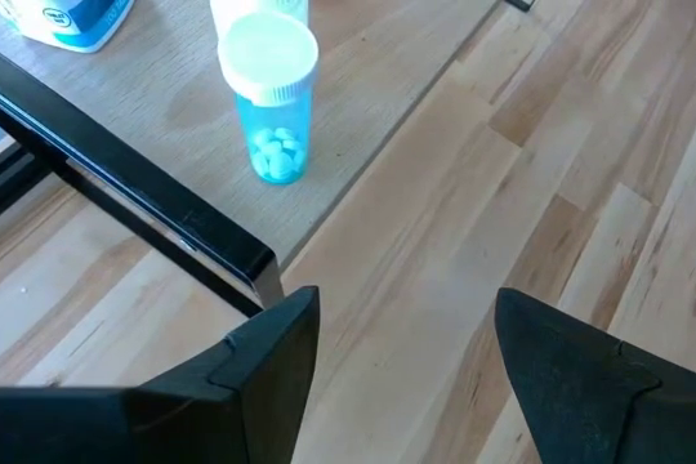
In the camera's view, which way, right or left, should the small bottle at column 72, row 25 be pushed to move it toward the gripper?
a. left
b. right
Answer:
b. right
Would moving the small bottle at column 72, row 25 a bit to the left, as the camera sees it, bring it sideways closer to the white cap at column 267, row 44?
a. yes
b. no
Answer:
b. no
